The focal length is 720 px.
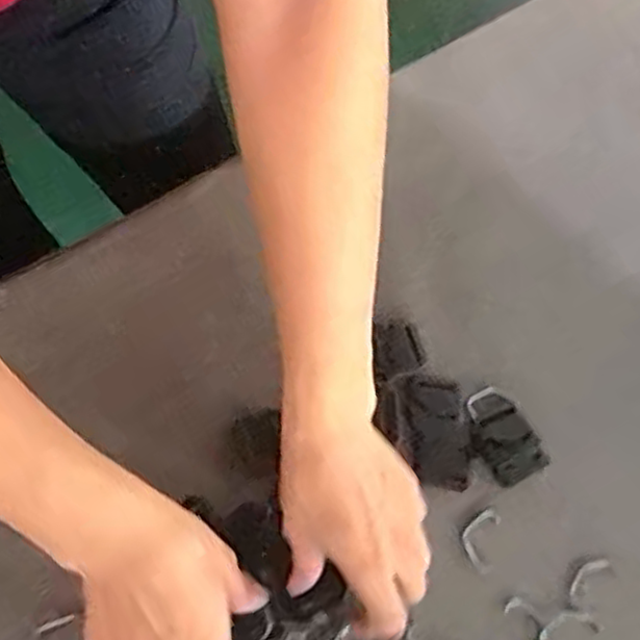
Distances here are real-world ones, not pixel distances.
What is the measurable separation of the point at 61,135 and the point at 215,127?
11.8 centimetres

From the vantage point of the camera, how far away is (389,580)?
1.234 ft

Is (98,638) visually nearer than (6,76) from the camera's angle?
Yes

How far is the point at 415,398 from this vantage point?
0.471 metres

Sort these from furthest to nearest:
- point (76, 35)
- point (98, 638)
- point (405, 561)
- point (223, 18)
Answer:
point (76, 35) → point (405, 561) → point (98, 638) → point (223, 18)

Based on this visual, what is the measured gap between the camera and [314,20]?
0.917 feet

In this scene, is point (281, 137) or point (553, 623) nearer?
point (281, 137)

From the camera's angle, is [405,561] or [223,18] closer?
[223,18]

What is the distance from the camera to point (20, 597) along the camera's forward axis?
1.368ft

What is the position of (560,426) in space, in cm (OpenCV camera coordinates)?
(17.9, 7.9, 54.8)

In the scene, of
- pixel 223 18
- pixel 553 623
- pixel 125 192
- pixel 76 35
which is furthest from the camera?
pixel 125 192

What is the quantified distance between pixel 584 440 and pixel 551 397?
3.8cm

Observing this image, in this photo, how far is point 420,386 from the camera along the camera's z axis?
0.473 metres

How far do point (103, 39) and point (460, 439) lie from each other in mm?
374

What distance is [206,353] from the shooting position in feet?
1.732

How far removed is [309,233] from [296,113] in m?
0.053

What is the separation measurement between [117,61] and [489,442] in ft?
1.228

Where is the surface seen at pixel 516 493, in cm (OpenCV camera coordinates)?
(12.0, 10.6, 45.2)

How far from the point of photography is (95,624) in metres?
0.342

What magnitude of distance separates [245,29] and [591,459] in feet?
1.305

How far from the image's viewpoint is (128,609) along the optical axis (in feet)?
1.077

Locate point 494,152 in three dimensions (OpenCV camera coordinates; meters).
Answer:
(0.136, -0.131, 0.558)

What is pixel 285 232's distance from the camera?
333mm
